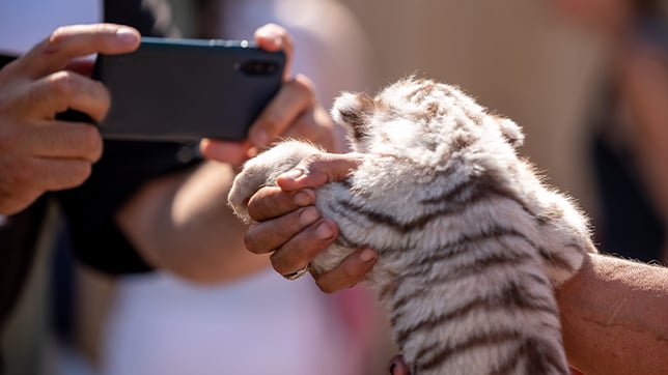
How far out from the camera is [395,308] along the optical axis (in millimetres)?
1384

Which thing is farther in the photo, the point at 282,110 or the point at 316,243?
the point at 282,110

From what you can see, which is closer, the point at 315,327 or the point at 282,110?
the point at 282,110

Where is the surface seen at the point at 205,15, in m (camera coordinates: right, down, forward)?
(-0.44, -0.59, 3.69)

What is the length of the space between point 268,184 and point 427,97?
0.82ft

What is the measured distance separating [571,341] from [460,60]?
3893 millimetres

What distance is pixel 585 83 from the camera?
524 centimetres

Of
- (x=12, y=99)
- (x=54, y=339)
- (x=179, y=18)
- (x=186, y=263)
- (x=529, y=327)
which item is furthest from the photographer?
(x=54, y=339)

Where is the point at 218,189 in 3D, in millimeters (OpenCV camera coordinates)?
(-238, 3, 2213)

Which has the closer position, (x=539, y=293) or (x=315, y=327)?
(x=539, y=293)

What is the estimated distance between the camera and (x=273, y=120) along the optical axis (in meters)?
1.98

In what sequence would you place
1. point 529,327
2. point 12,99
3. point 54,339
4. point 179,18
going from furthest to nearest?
point 54,339, point 179,18, point 12,99, point 529,327

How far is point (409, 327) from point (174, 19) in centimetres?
189

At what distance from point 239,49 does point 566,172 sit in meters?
3.43

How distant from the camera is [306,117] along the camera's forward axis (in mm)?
2061

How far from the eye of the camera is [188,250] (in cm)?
228

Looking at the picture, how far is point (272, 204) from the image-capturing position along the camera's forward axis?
4.73 feet

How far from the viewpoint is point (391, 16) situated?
496 cm

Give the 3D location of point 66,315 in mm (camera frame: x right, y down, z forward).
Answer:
(-1232, 591, 4961)

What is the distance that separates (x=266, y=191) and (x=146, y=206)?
37.9 inches

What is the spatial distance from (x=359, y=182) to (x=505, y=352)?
290 mm

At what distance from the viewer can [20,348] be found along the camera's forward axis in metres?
2.62

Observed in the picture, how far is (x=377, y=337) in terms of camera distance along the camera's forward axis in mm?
4621
